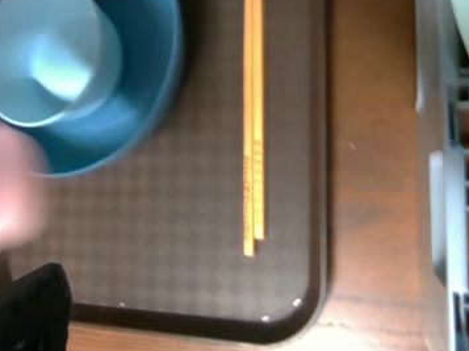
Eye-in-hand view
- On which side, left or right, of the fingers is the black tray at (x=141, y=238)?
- left
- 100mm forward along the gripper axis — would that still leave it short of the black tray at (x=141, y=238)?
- yes
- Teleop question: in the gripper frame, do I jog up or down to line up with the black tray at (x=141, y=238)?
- down
